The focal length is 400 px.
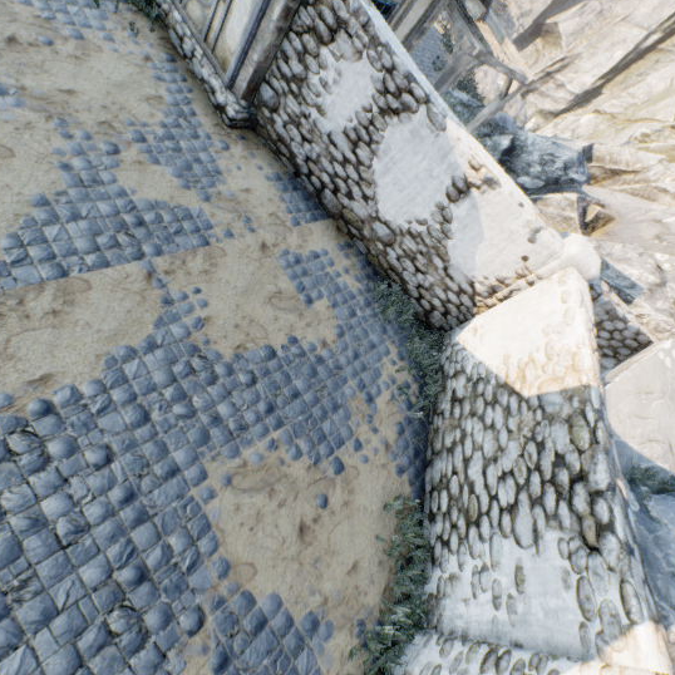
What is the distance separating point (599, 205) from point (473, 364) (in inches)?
362

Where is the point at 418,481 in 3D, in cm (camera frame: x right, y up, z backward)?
(138, -242, -677)

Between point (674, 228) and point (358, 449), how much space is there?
37.2 ft

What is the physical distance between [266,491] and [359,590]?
1.87 meters

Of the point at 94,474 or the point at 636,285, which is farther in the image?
the point at 636,285

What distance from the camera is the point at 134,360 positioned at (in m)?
5.02

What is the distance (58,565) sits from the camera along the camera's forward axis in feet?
12.8

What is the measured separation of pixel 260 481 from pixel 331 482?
1112mm

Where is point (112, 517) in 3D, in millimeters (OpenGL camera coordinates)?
(-2344, -1878, -4273)

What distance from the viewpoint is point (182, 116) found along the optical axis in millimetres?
7111

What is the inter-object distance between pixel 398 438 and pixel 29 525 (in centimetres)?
497

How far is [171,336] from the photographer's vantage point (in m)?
5.40

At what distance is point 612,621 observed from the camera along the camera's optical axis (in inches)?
151

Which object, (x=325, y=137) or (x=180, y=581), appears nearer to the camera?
(x=180, y=581)

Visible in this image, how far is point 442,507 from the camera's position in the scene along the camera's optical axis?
247 inches

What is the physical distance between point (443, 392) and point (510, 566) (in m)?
3.18

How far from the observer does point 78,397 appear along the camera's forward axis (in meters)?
4.54

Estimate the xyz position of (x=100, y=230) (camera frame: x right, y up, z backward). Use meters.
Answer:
(-3.16, 1.44, -5.45)

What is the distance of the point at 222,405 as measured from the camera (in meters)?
5.41

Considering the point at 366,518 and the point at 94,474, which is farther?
the point at 366,518

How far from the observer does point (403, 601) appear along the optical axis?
573 cm

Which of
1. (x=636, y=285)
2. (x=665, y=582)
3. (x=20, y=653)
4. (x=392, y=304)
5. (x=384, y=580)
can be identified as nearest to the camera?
(x=20, y=653)

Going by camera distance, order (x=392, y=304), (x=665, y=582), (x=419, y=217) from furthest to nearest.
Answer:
(x=392, y=304) > (x=419, y=217) > (x=665, y=582)
